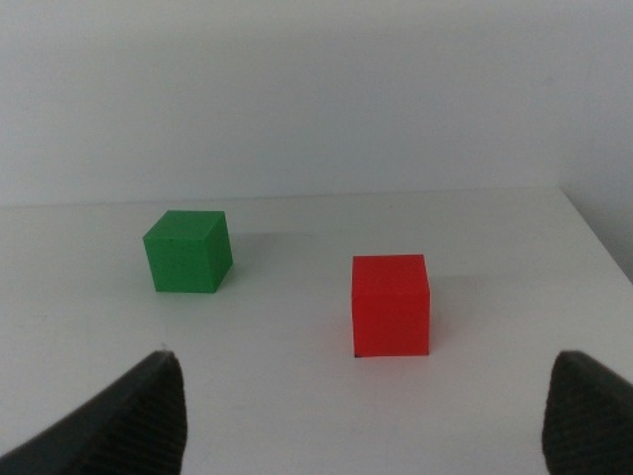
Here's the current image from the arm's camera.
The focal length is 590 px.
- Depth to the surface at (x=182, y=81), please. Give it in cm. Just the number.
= 60.3
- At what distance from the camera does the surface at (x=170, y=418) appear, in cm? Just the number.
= 10.7
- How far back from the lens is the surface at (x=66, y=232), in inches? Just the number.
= 23.9
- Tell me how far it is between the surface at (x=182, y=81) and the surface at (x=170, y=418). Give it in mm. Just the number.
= 542
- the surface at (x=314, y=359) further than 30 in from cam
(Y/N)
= N
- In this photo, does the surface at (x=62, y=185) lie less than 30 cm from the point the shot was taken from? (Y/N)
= N
